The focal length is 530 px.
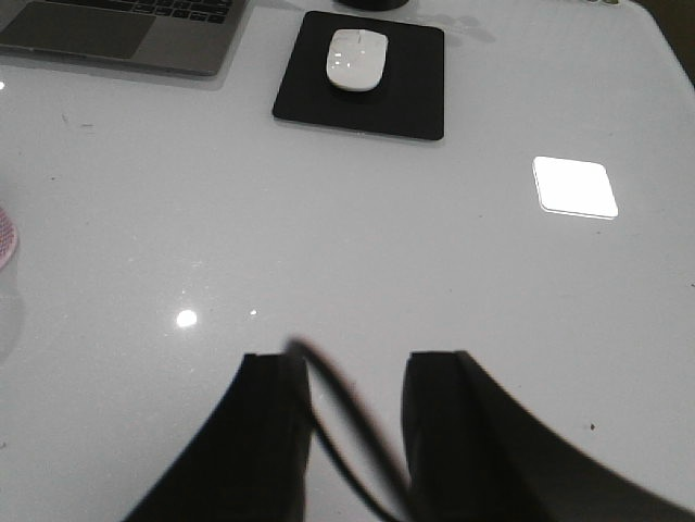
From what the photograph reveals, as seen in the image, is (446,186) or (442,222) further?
(446,186)

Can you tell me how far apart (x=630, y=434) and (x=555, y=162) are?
0.255 m

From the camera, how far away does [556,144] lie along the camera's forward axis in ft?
1.695

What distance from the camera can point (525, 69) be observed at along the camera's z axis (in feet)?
1.961

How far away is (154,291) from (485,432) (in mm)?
329

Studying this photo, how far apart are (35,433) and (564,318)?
13.69 inches

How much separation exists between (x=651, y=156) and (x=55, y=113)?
553mm

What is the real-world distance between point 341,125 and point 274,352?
0.800 ft

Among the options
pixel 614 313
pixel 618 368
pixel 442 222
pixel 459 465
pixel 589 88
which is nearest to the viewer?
pixel 459 465

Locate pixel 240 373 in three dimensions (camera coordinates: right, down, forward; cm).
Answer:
(-1.9, 2.3, 9.9)

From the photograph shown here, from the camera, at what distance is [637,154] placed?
0.516 metres

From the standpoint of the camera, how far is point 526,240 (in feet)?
1.420

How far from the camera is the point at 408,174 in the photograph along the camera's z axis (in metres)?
0.471

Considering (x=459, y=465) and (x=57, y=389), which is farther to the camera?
(x=57, y=389)

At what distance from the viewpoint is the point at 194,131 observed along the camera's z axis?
484 mm

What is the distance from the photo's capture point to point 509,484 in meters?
0.071

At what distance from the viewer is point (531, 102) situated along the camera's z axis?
0.557 metres

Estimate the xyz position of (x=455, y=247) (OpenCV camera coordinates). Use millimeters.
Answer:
(88, -1, 421)

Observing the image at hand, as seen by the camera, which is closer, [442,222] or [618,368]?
[618,368]

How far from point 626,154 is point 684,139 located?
0.253 feet

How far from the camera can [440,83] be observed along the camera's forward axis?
1.843 feet

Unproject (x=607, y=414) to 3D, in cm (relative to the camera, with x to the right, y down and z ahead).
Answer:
(16.7, 10.5, 34.3)

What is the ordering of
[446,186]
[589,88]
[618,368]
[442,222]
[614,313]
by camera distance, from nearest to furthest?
1. [618,368]
2. [614,313]
3. [442,222]
4. [446,186]
5. [589,88]
